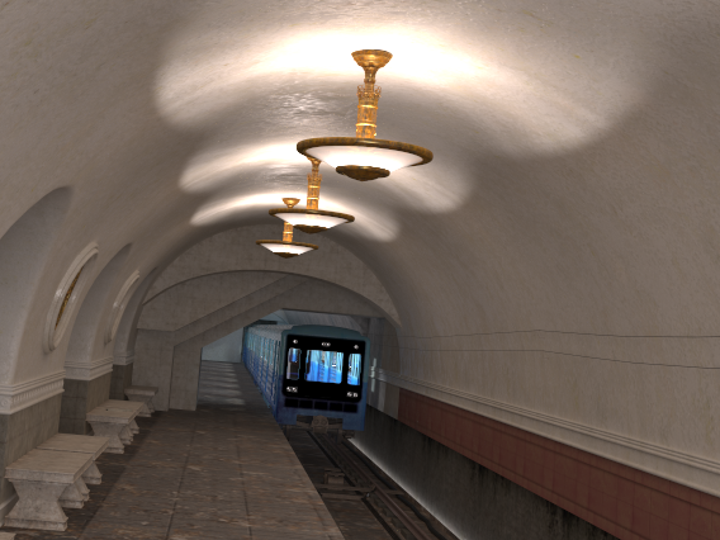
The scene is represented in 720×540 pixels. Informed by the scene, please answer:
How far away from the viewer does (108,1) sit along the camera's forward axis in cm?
534

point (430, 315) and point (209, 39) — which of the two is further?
point (430, 315)

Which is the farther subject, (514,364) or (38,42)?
(514,364)

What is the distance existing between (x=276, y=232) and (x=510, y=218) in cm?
1118

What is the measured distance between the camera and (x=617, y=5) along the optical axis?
624 centimetres

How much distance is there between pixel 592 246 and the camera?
33.7 ft

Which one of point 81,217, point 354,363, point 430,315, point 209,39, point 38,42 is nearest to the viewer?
point 38,42

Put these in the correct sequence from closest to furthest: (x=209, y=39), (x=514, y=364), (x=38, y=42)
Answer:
(x=38, y=42) → (x=209, y=39) → (x=514, y=364)

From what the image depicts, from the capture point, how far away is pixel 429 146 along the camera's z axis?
37.1ft

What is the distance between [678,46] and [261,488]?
880 cm

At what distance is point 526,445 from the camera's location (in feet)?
45.9

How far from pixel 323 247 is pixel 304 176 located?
7483 mm

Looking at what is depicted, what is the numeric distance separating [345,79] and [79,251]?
3438 mm

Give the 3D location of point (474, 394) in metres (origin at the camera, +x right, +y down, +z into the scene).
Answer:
(1.65, 1.81, 16.79)

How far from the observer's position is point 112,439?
51.6 ft

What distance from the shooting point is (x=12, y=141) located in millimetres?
6119

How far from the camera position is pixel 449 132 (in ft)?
34.3

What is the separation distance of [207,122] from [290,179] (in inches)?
224

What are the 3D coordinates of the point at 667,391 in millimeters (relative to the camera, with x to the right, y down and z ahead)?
(2538, 996, 9727)

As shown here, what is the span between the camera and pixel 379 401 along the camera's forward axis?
26.3 meters

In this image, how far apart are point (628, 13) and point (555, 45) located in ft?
3.13

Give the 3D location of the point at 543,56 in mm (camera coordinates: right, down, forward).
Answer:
(1202, -1410, 7493)
